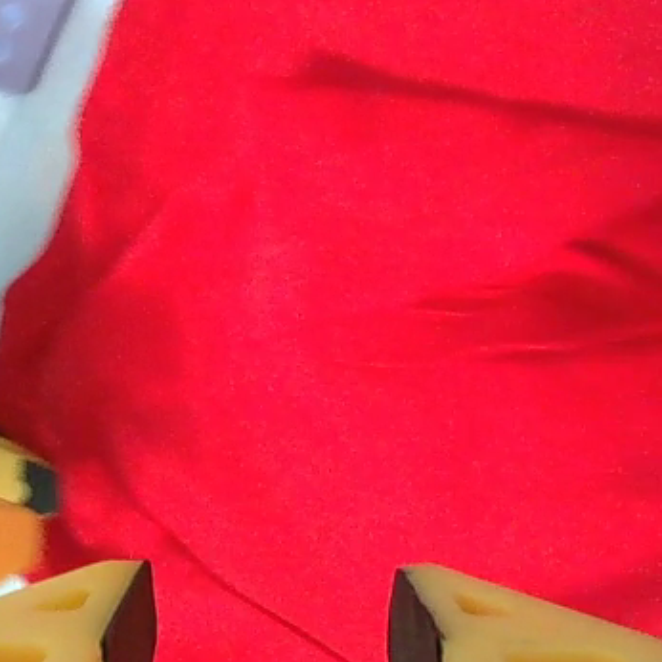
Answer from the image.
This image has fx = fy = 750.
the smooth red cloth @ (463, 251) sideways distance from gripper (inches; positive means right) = 1.7
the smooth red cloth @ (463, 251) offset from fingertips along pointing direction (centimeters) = 8.8
